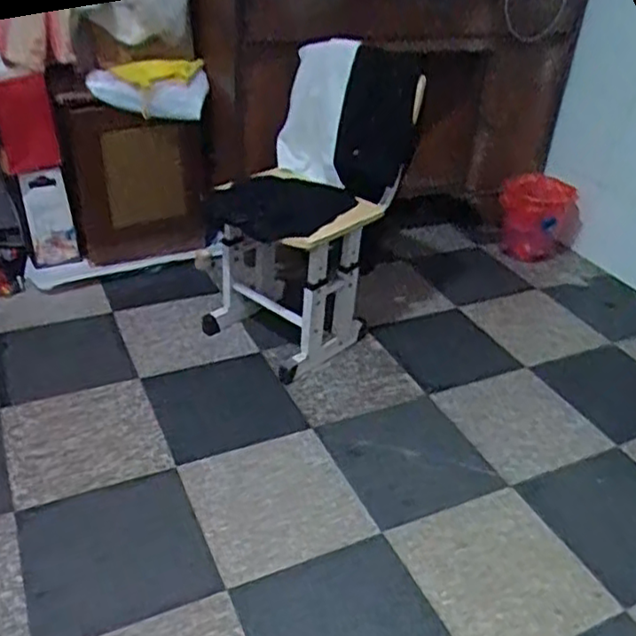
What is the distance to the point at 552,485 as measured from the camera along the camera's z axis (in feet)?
4.63

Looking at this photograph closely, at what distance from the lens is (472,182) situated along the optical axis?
7.732 ft

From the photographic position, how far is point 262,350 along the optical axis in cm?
170.6

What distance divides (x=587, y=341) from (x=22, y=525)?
1535 mm

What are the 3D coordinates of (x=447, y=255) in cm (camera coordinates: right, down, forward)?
(44.2, -21.5, 228.2)

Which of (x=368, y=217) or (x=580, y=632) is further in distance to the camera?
(x=368, y=217)

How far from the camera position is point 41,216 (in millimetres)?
1826

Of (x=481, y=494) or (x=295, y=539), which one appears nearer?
(x=295, y=539)

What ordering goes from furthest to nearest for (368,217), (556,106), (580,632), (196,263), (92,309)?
(556,106) → (196,263) → (92,309) → (368,217) → (580,632)

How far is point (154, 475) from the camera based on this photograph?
1.33 metres

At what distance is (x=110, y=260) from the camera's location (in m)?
1.95

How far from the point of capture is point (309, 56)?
5.632ft

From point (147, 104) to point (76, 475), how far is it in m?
1.00

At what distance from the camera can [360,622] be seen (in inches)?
43.41

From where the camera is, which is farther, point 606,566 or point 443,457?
point 443,457

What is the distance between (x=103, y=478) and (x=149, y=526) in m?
0.16

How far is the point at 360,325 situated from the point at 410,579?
0.80m

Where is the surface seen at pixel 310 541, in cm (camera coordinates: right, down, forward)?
(-1.5, 41.2, 122.6)

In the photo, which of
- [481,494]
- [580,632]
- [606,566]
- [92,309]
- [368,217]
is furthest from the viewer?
[92,309]

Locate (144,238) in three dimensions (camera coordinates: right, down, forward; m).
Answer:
(-0.502, -0.231, 1.929)

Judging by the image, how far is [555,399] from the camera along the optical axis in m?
1.68

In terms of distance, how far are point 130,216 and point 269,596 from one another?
116.1cm

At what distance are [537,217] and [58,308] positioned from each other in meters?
1.54
